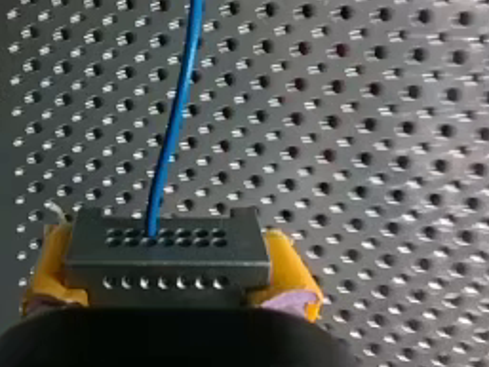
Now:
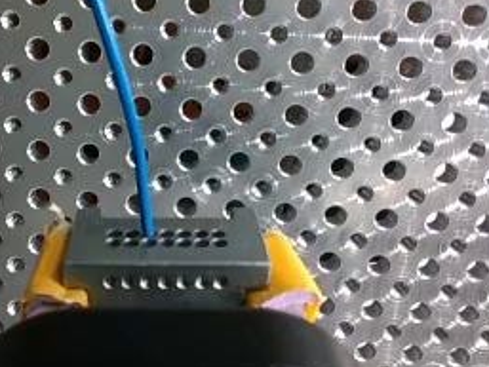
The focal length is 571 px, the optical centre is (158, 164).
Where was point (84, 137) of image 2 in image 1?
[357, 181]
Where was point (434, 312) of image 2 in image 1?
out of view
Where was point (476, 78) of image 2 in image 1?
out of view
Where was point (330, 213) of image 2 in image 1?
out of view
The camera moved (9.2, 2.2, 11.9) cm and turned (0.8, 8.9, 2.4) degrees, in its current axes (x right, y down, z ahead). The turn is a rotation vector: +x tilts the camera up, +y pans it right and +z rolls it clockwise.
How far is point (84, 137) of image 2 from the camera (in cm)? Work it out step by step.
Same point in image 1: (357, 181)
Lens distortion: small
Without the rotation = (357, 181) rotated by (-0.8, -8.9, -2.4) degrees = (263, 182)
Shift in x = 263 - 84 = 179 px
Pixels from centre = 263 - 158 = 105 px
Depth = (focal length * move right - pixels from centre * move ahead) / shift = (571 * 9.2 - 105 * 11.9) / 179 = (5253.2 - 1249.5) / 179 = 4003.7 / 179 = 22.4 cm
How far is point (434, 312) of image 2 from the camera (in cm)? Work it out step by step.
Same point in image 1: out of view, so can't triangulate
Depth by eye: about 24.0 cm
